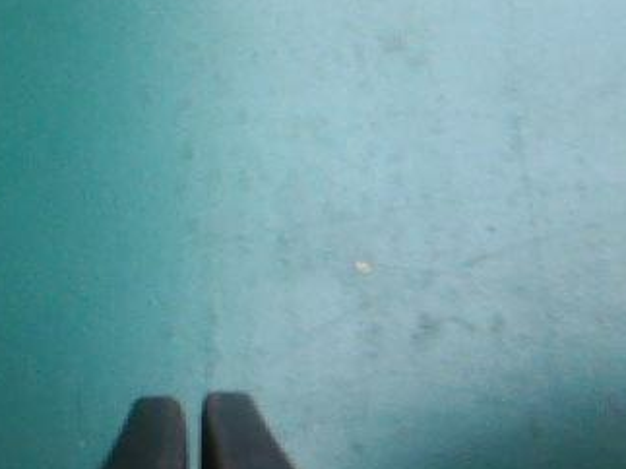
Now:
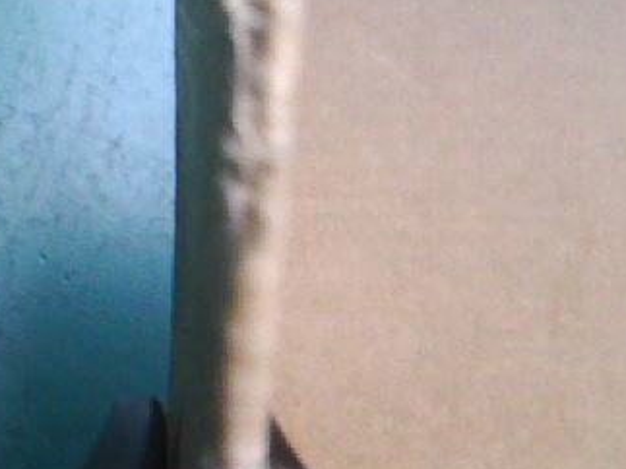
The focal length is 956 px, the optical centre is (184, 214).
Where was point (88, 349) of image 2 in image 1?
out of view
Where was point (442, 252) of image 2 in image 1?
out of view
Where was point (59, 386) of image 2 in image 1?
out of view
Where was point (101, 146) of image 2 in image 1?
out of view
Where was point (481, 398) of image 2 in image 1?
out of view
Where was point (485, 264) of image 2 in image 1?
out of view
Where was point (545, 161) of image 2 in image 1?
out of view
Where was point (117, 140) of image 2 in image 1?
out of view
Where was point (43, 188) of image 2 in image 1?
out of view
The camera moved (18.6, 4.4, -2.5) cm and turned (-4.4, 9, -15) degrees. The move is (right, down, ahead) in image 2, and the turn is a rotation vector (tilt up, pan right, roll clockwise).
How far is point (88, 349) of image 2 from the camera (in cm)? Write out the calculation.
In image 1: out of view, so can't triangulate
Estimated depth ≈ 30.5 cm
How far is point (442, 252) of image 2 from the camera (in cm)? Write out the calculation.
In image 1: out of view, so can't triangulate
Estimated depth ≈ 16.4 cm
